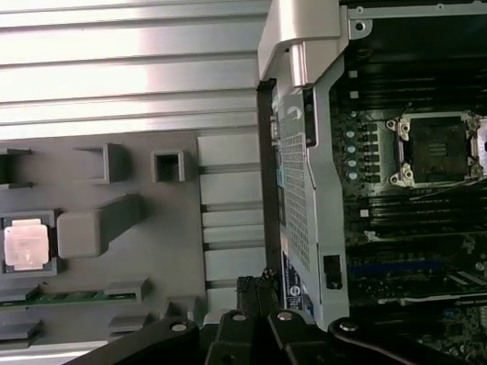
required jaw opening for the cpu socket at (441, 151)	3.5 inches
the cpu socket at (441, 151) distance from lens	14.4 inches
